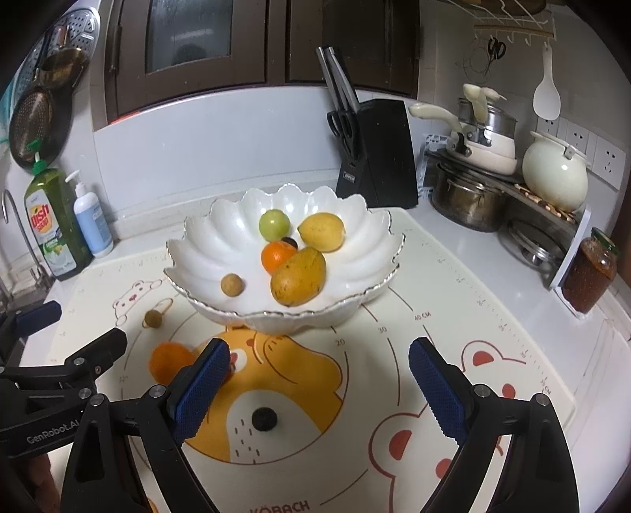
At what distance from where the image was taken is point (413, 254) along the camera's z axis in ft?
1.206

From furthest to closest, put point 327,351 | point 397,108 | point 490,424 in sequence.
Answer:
point 397,108
point 327,351
point 490,424

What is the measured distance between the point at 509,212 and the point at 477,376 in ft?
1.437

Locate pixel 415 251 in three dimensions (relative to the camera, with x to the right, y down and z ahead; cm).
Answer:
(15.6, -3.3, 37.4)

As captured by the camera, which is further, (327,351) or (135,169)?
(135,169)

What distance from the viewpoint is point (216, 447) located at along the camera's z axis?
0.491 feet

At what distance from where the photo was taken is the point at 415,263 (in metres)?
0.350

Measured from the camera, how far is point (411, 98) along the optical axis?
0.510 m

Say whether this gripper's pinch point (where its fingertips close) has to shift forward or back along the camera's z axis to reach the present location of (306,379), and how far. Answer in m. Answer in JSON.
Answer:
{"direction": "forward", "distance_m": 0.079}

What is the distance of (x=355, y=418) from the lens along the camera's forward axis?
0.178 metres

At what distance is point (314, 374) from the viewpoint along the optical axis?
0.213 m

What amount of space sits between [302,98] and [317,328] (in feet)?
1.390

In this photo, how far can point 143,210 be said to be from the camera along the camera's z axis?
15.88 inches

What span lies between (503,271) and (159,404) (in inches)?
18.65

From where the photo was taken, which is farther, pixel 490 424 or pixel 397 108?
pixel 397 108

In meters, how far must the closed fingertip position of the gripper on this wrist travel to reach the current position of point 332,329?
0.129

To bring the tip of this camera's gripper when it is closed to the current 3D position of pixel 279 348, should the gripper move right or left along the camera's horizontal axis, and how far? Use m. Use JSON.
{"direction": "left", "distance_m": 0.041}

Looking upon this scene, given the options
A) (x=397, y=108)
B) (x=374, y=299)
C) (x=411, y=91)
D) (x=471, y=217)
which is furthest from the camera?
(x=411, y=91)

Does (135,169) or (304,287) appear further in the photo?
(135,169)

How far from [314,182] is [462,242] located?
33.1cm

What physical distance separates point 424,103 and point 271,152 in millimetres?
309

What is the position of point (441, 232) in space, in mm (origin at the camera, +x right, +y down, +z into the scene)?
(241, -77, 433)

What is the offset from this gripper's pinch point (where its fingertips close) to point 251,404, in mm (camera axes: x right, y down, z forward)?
(-60, 80, 56)

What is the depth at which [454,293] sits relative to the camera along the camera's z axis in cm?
29.8

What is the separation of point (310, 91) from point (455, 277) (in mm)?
429

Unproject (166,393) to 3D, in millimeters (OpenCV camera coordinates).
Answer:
(-55, 44, 67)

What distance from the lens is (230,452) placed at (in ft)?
0.486
